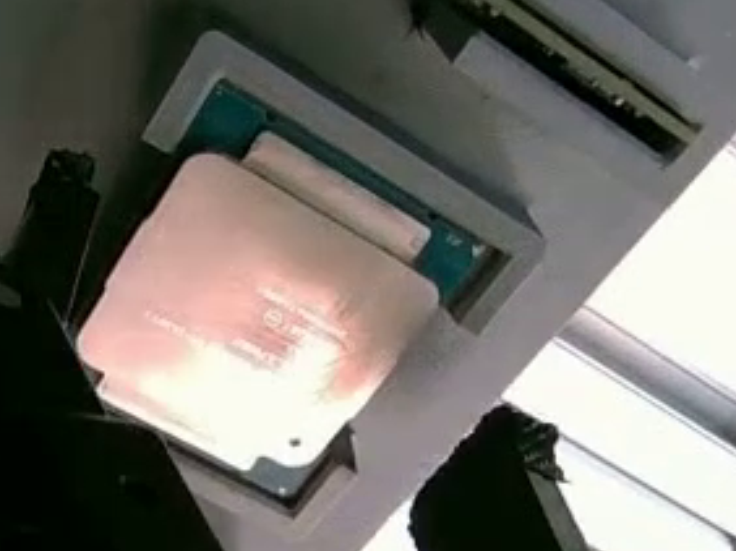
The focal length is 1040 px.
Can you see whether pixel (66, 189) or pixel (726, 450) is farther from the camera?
Comparing how far pixel (66, 189) and pixel (726, 450) are from the camera, the farther is pixel (726, 450).

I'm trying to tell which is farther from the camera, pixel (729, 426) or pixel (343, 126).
Seen from the camera, of pixel (729, 426) and pixel (343, 126) the further one is pixel (729, 426).

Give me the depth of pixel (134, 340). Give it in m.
The estimated depth of pixel (134, 340) from the camera is 0.151 m.

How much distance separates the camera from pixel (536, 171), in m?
The z-distance from the camera to pixel (536, 171) is 0.162 m.

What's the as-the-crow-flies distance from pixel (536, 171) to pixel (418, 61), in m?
From pixel (536, 171) to pixel (418, 61) it is 0.025 m.

